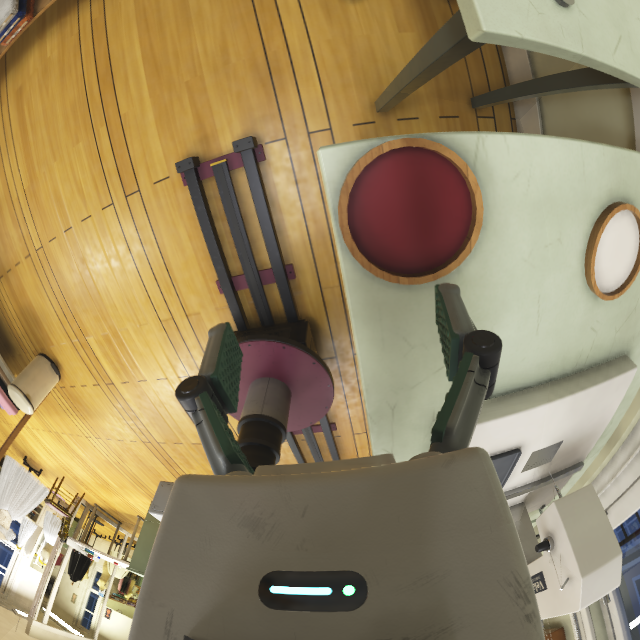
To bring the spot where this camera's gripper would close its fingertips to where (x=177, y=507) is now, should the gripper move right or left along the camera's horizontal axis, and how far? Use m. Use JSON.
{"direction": "left", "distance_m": 0.040}

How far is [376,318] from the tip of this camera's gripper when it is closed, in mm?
139

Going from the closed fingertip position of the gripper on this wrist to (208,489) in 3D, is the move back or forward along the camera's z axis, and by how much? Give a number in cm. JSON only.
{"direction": "back", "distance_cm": 10.1}

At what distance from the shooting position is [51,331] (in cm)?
128.7

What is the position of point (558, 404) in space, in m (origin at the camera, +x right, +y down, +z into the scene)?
(0.329, 0.116, 0.304)

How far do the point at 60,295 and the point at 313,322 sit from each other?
1.379m

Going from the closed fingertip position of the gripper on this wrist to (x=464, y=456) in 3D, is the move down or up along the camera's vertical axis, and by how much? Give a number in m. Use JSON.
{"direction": "down", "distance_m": 0.025}

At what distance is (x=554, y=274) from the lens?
0.833 ft

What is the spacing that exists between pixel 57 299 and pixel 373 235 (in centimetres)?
175.4

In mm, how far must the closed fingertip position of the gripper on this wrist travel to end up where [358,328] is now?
141

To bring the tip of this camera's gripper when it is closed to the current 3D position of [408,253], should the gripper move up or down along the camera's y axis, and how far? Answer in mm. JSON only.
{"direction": "up", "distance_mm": 62}

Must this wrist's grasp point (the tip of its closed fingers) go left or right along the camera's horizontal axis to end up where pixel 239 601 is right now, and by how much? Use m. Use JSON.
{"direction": "left", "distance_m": 0.021}

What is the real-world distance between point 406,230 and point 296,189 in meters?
0.803

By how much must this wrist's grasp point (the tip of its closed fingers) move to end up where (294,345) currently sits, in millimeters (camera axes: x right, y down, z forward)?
(-90, 79, 799)

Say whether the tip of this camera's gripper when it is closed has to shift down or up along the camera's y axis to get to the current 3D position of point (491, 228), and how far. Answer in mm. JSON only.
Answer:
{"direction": "up", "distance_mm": 89}

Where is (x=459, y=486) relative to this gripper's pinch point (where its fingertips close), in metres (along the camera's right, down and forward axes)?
(0.020, 0.029, -0.111)

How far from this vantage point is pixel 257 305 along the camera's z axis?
1.140 meters

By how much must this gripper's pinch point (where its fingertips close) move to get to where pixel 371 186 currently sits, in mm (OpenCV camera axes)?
(35, -112, 64)

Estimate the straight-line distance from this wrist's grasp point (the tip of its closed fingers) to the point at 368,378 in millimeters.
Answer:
188

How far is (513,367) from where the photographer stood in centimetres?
32.0
